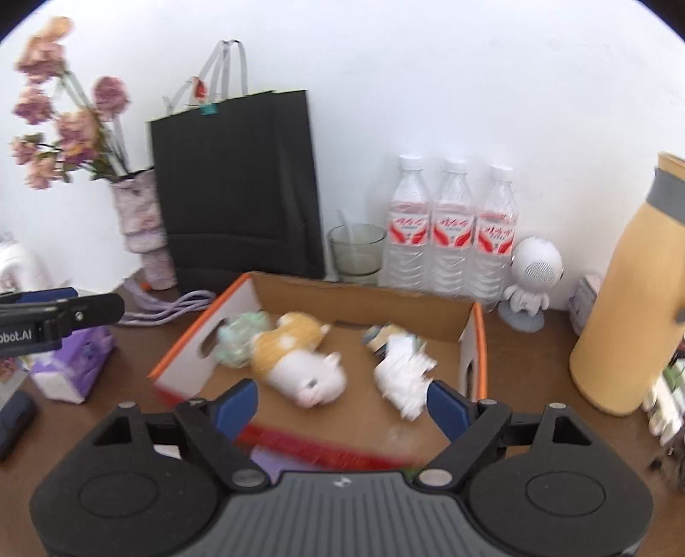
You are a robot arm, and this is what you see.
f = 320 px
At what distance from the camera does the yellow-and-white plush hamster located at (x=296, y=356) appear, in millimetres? 341 millimetres
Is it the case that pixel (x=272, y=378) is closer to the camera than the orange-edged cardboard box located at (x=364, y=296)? Yes
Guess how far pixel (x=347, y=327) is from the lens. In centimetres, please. 44.6 centimetres
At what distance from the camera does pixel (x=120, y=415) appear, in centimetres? 7.1 centimetres
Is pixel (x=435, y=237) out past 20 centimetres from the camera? Yes
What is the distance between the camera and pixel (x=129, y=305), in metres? 0.522 metres
